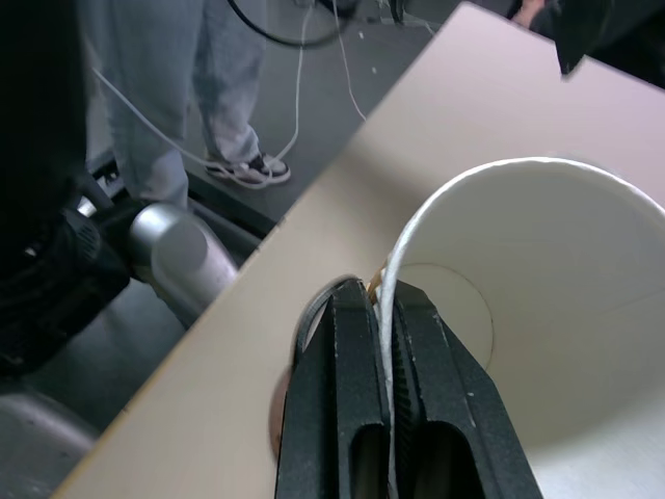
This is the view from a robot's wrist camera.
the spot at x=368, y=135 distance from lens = 41.6cm.
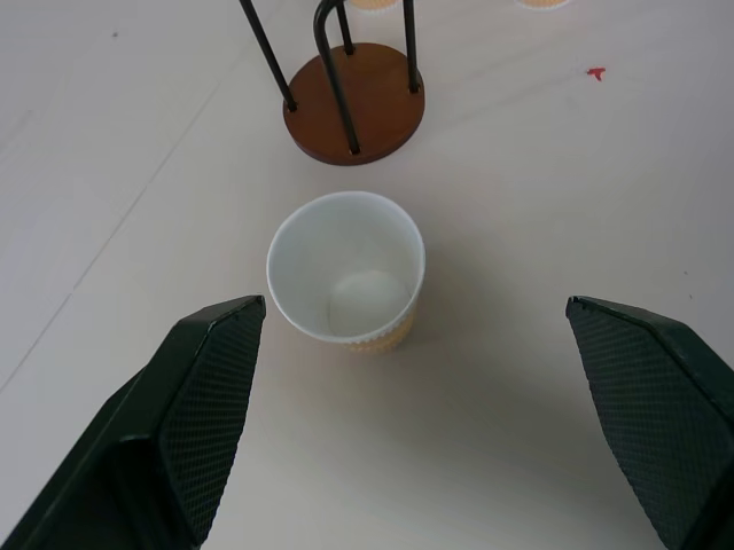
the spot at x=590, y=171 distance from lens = 29.1cm.
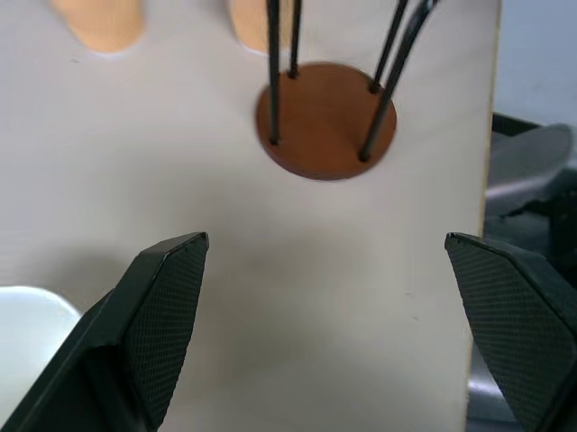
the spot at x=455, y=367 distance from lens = 21.1cm.
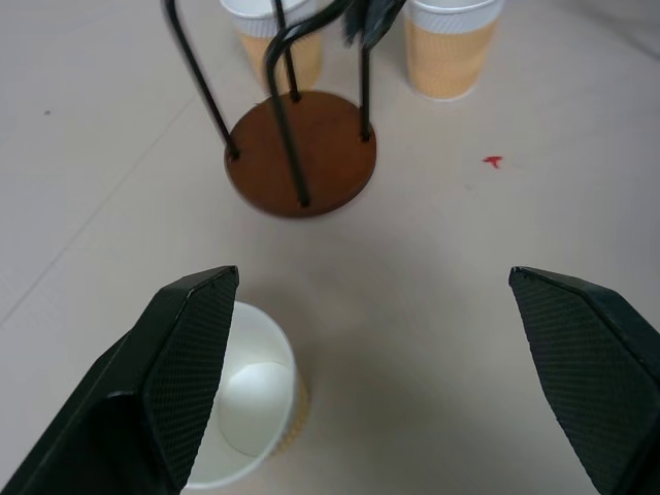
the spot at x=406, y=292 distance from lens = 26.6cm.
